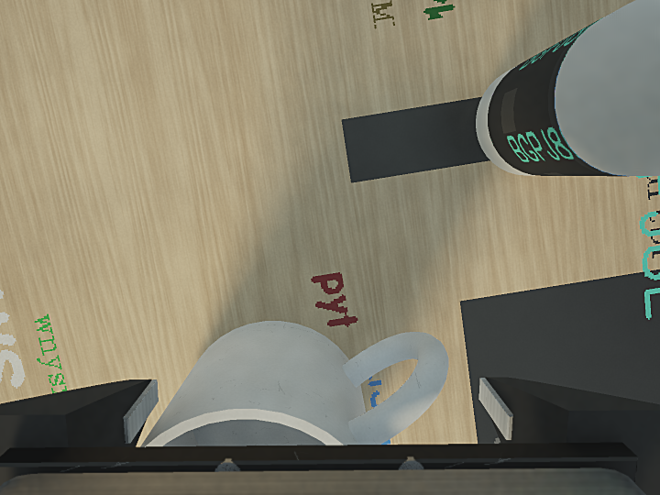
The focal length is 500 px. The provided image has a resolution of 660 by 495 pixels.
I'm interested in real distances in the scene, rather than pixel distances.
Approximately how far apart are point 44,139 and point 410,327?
0.169 m

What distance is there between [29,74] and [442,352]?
0.620 feet

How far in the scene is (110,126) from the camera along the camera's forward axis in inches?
7.97

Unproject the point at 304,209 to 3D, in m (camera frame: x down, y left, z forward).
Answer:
(-0.016, 0.010, 0.208)

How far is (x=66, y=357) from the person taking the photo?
0.216m

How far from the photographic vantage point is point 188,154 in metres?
0.205

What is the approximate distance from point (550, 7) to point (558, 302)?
4.72 inches

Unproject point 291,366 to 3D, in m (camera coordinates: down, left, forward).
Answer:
(0.040, 0.013, 0.168)

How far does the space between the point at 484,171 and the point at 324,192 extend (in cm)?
6.6

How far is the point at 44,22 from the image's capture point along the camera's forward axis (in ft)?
0.645

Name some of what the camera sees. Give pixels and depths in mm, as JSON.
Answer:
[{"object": "bottle", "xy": [581, 103], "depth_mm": 123}, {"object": "mug", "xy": [297, 390], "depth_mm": 152}]

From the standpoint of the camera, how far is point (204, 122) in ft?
0.666

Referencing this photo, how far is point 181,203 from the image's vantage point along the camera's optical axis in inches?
8.16

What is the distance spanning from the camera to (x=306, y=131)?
204 millimetres

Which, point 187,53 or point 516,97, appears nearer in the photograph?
point 516,97

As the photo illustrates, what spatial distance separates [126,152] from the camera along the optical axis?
0.204 m

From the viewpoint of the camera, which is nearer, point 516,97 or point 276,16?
point 516,97
